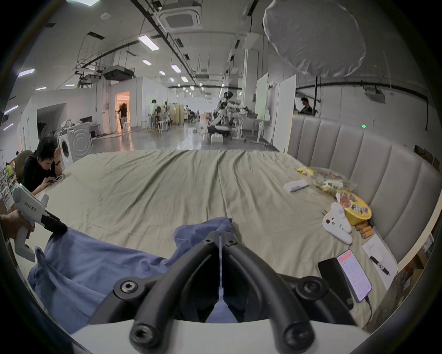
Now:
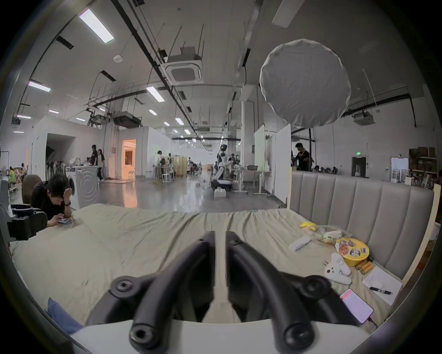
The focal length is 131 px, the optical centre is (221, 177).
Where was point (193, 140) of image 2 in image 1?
[191, 87]
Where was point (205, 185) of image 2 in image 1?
[202, 132]
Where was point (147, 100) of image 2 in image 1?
[140, 50]
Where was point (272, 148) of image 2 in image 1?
[275, 97]
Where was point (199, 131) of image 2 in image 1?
[197, 78]
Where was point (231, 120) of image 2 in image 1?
[233, 67]
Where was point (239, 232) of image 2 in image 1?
[230, 166]
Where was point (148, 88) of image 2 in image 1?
[140, 37]
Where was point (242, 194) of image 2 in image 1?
[240, 141]
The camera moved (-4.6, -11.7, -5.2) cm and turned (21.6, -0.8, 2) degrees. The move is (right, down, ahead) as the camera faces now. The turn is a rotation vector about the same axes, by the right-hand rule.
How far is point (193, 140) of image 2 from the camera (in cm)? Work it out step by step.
Same point in image 1: (191, 87)
Lens distortion: too large to triangulate
Estimated depth ≈ 706.3 cm
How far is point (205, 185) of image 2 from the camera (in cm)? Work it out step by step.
Same point in image 1: (202, 132)
Lens distortion: small
Corrected for the turn = (202, 132) rotated by (-21.6, 0.8, -2) degrees = (204, 184)
Disparity in x = 204 − 205 = -1 px, too small to triangulate
Estimated depth ≈ 507.7 cm
